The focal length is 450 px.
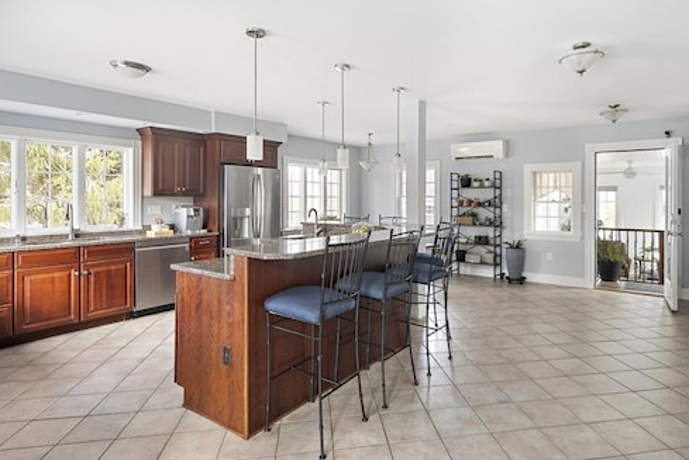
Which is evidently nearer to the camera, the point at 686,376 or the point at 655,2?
the point at 655,2

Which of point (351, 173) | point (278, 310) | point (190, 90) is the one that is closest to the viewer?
point (278, 310)

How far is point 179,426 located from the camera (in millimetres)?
2686

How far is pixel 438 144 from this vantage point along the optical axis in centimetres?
818

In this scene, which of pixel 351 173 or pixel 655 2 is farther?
pixel 351 173

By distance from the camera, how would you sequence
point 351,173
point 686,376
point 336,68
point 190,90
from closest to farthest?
point 686,376 < point 336,68 < point 190,90 < point 351,173

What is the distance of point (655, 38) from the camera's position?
311 cm

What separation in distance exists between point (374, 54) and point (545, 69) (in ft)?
5.19

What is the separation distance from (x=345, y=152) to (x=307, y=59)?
1.07 metres

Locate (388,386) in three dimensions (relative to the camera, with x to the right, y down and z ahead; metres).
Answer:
(0.32, 1.12, 3.17)

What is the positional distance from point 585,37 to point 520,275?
15.2ft

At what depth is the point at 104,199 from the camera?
18.2 feet

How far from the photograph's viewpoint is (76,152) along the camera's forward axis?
5.36 meters

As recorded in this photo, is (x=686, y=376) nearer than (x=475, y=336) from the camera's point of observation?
Yes

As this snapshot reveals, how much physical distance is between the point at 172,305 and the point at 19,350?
5.27 feet

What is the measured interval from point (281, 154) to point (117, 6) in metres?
4.62

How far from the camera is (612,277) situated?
723 cm

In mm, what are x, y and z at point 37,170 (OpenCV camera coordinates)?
(-3227, -622, 5060)

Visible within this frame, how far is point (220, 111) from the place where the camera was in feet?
19.3

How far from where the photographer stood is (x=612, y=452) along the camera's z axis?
2.21 m

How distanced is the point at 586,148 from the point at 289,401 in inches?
234

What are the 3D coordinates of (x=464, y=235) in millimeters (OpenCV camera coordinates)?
(2144, 102, 7801)

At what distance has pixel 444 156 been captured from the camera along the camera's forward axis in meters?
8.09
